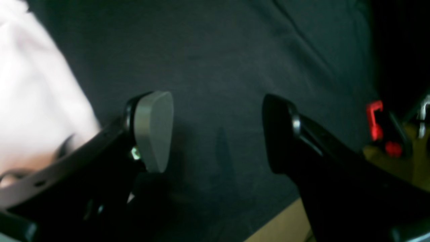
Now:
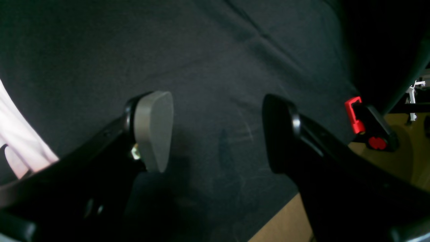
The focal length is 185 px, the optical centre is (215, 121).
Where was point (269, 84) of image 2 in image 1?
[298, 81]
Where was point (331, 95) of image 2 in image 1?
[354, 98]
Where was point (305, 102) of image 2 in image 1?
[329, 102]
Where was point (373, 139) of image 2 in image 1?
[389, 144]
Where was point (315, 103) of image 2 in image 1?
[339, 104]
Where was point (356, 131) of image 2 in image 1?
[374, 135]
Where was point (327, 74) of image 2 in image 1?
[353, 77]
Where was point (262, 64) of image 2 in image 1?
[294, 60]
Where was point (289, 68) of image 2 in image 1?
[318, 67]
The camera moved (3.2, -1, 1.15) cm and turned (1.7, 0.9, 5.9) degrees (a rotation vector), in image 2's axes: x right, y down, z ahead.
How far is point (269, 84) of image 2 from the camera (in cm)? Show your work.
Same point in image 1: (298, 81)
Lens distortion: small
Without the rotation = (298, 81) rotated by (-1.7, -0.9, -5.9) degrees = (290, 79)
Parallax in x = 290 − 269 = 21 px
Pixels from centre = 290 − 215 = 75 px
Depth = (focal length × move right − pixels from centre × move ahead) / parallax = (185 × 3.2 − 75 × 1.15) / 21 = (592 − 86.25) / 21 = 505.75 / 21 = 24.1 cm
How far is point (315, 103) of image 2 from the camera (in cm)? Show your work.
Same point in image 1: (339, 104)
Lens distortion: small
Without the rotation = (339, 104) rotated by (-1.7, -0.9, -5.9) degrees = (332, 97)
Parallax in x = 332 − 315 = 17 px
Pixels from centre = 332 − 215 = 117 px
Depth = (focal length × move right − pixels from centre × move ahead) / parallax = (185 × 3.2 − 117 × 1.15) / 17 = (592 − 134.55) / 17 = 457.45 / 17 = 26.9 cm
